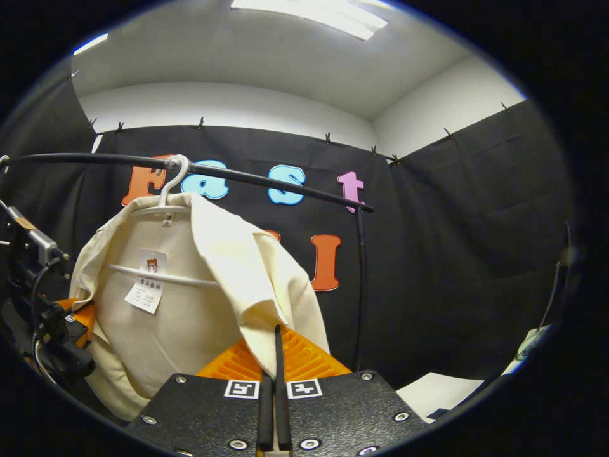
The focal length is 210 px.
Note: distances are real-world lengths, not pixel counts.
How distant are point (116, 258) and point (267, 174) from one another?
950mm

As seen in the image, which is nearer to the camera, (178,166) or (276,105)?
(178,166)

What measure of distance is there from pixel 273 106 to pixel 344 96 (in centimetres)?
91.8

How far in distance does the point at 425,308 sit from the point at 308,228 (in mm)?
955

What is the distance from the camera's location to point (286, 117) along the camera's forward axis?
5.550 ft

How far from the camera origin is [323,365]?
0.279 ft

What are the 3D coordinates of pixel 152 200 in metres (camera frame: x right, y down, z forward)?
(-0.220, -0.050, 0.233)

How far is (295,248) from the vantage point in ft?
3.20

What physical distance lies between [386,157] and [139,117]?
2061 millimetres

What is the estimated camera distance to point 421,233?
1235mm

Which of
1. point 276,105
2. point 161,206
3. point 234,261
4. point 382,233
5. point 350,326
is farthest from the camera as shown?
point 276,105

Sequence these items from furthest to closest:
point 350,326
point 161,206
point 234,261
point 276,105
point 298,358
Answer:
point 276,105 → point 350,326 → point 161,206 → point 234,261 → point 298,358

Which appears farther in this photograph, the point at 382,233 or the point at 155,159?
the point at 382,233

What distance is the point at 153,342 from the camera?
0.15 meters

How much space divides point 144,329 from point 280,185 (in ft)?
1.14

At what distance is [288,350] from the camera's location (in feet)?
0.34

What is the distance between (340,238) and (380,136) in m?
1.91

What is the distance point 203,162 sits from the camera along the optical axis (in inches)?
36.60

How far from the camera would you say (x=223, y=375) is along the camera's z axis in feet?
0.23

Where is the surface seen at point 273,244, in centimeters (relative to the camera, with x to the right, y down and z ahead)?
(-3.0, 1.8, 19.3)

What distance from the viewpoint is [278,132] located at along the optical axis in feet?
3.81

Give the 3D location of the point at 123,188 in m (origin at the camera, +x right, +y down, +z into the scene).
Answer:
(-0.918, -0.249, 0.713)
